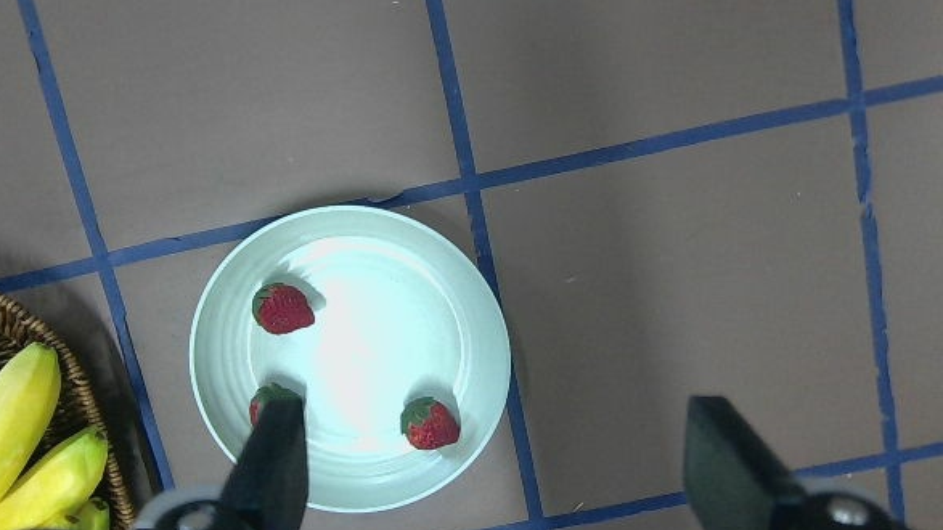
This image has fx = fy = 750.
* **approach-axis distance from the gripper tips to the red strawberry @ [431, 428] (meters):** 0.279
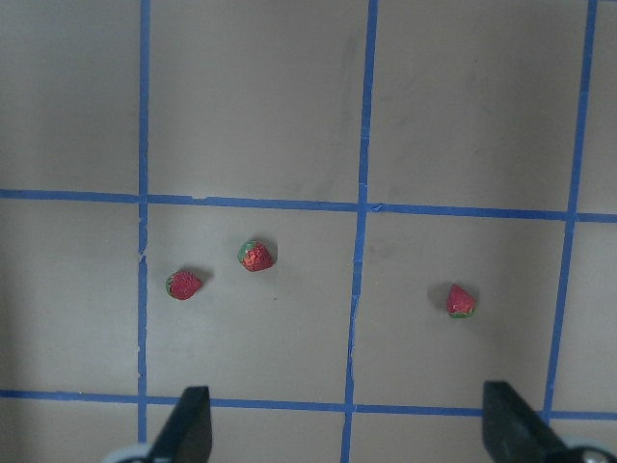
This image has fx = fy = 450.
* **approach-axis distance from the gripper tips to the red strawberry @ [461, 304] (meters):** 0.322
